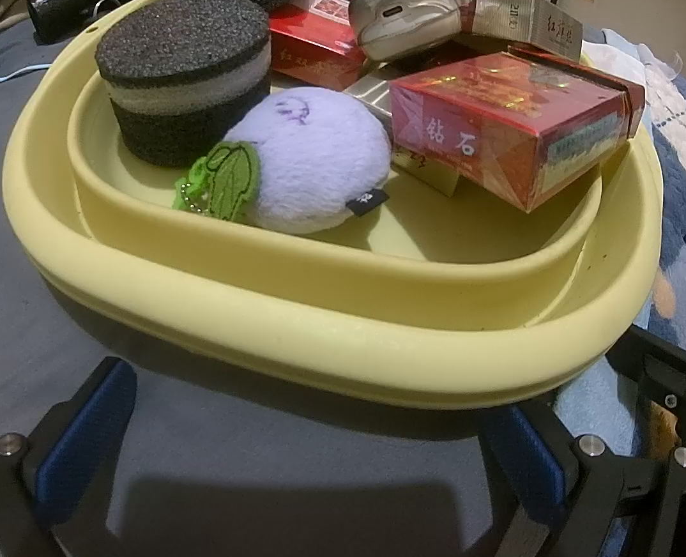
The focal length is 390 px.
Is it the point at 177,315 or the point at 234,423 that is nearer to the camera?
the point at 177,315

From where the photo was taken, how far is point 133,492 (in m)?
0.084

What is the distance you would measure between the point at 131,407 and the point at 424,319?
8.1 cm

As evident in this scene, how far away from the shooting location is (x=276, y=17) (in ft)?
0.468

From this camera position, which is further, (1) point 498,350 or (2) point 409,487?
(2) point 409,487

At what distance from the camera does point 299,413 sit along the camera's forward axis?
102 millimetres

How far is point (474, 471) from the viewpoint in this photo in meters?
0.097

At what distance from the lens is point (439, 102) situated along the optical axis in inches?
3.67

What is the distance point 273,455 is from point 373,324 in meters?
0.052

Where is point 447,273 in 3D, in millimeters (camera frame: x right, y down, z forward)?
(22, -1, 80)

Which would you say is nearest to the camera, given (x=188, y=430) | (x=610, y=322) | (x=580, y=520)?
(x=580, y=520)

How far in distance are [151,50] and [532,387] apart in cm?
14.1

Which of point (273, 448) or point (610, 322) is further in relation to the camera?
point (273, 448)

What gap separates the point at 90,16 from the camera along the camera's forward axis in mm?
195

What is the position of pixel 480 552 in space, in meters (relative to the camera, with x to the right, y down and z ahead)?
(0.040, 0.076, 0.085)

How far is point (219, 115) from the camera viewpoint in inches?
4.53

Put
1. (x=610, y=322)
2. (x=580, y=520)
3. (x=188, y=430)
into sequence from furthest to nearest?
1. (x=188, y=430)
2. (x=610, y=322)
3. (x=580, y=520)

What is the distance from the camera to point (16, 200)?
80 millimetres

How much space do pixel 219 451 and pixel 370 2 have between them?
0.154 meters

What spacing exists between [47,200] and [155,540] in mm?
101

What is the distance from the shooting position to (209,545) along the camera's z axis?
0.263 ft

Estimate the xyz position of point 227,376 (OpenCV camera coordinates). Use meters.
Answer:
(-0.032, 0.028, 0.104)

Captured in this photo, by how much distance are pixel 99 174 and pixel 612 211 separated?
0.594 feet
